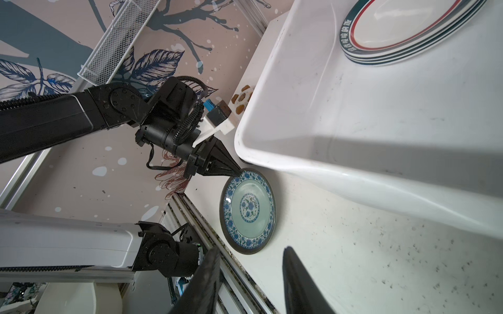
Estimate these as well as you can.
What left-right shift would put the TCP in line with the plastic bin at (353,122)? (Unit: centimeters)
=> right: 17.1 cm
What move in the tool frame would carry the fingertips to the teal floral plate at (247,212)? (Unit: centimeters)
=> left: 0.3 cm, down: 17.6 cm and forward: 21.4 cm
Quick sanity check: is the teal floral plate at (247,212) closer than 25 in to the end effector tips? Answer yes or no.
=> yes
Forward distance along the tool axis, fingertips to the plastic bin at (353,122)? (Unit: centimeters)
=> 21.5 cm
